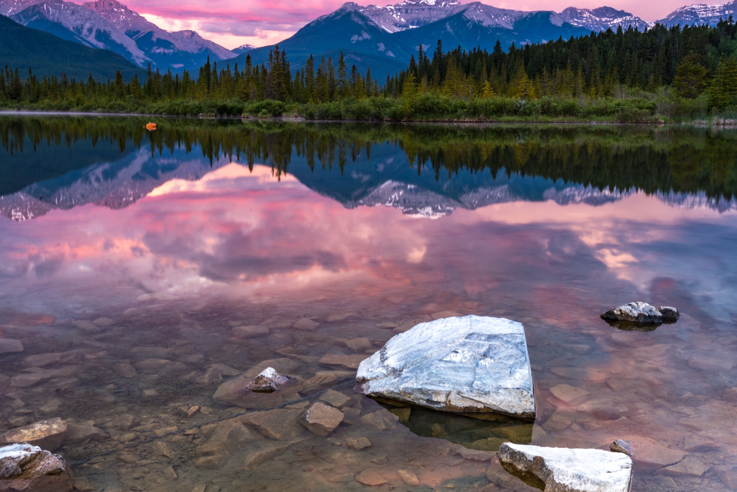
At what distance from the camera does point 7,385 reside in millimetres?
6517

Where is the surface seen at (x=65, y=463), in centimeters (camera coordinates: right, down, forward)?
(-256, 183, 512)

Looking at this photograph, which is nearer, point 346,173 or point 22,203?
point 22,203

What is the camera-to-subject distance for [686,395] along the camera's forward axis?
6702 mm

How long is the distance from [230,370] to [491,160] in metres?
29.3

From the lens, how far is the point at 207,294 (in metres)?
9.82

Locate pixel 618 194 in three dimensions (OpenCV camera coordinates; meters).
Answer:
(9.21, -1.91, 22.43)

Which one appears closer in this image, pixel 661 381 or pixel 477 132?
pixel 661 381

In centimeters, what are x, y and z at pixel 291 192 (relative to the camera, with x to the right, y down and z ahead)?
(-287, -201, 2232)

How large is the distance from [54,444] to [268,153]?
109ft

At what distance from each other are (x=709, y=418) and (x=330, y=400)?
3.83 metres

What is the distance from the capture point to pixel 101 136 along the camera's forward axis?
167 feet

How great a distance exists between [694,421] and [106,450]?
561 centimetres

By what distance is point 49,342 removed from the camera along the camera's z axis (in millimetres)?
7687

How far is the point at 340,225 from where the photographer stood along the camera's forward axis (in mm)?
16122

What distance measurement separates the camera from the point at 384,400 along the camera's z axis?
6.49 meters

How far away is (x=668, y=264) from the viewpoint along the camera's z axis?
12.5m

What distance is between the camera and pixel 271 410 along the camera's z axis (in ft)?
20.2

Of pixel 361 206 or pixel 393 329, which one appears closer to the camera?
pixel 393 329

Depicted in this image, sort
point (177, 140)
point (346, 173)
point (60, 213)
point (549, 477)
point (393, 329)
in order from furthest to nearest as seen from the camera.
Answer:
1. point (177, 140)
2. point (346, 173)
3. point (60, 213)
4. point (393, 329)
5. point (549, 477)

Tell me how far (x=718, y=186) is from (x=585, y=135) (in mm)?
39752

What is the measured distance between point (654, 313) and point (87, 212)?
15014 millimetres

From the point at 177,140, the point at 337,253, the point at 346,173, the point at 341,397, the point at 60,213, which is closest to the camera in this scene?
the point at 341,397
